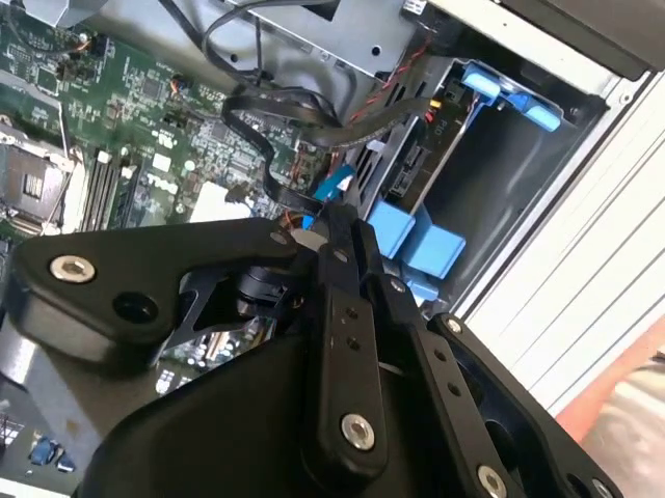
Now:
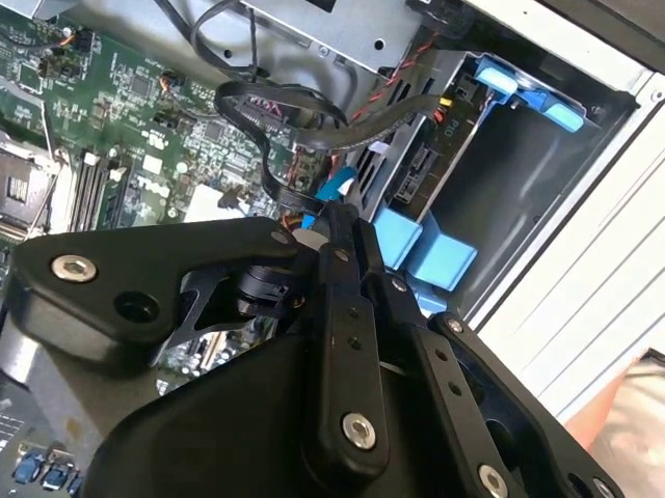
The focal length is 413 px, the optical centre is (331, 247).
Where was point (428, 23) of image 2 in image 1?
[420, 32]
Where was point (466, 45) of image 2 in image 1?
[457, 52]
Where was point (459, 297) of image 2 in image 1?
[451, 284]
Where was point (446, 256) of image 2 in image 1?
[437, 246]
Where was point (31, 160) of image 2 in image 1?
[47, 158]
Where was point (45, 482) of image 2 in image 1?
[59, 464]
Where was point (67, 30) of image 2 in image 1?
[83, 36]
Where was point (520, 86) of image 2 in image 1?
[503, 90]
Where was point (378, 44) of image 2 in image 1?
[375, 50]
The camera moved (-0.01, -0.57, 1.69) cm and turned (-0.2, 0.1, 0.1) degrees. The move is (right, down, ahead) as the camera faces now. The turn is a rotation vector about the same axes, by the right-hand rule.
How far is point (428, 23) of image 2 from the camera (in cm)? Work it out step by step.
Match in image 1: (420, 32)
Lens distortion: small
Without the rotation = (420, 32) rotated by (0.2, -0.1, -0.1) degrees = (419, 30)
Disparity in x = 419 − 428 = -9 px, too small to triangulate
Depth ≈ 19.0 cm
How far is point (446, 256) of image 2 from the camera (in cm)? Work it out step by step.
Match in image 1: (437, 246)
Lens distortion: small
Without the rotation = (437, 246) rotated by (0.2, -0.1, -0.1) degrees = (436, 244)
Disparity in y = 244 − 256 = -12 px
Pixels from centre = 244 − 247 = -3 px
Depth = (focal length × move down − pixels from centre × move ahead) / disparity = (413 × (-0.57) − (-3) × 1.69) / (-12) = (-235.41 − (-5.07)) / (-12) = -230.34 / (-12) = 19.2 cm
